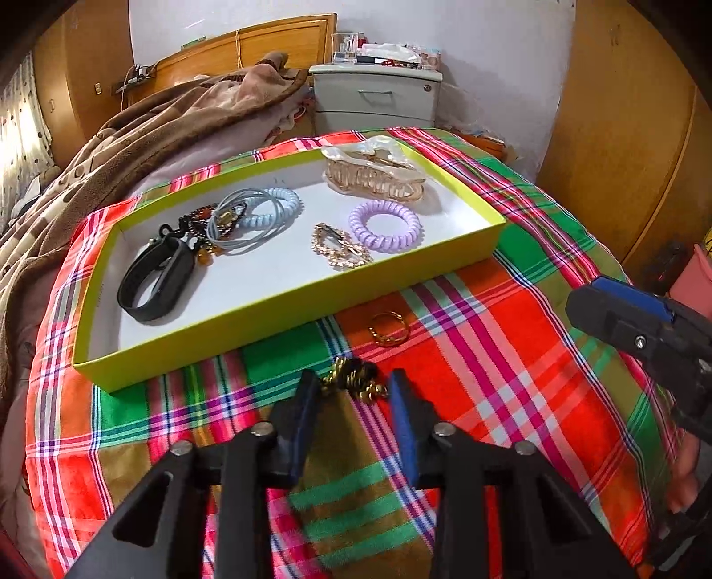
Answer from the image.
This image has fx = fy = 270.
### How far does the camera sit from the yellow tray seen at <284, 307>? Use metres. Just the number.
0.123

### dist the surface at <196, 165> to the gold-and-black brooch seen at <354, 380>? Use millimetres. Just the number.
521

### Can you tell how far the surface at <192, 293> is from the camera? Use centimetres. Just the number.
15.5

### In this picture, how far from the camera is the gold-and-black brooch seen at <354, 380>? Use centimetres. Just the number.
12.4

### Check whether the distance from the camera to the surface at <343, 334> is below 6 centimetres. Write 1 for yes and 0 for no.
0

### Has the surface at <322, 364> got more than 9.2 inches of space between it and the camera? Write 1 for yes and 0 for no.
0

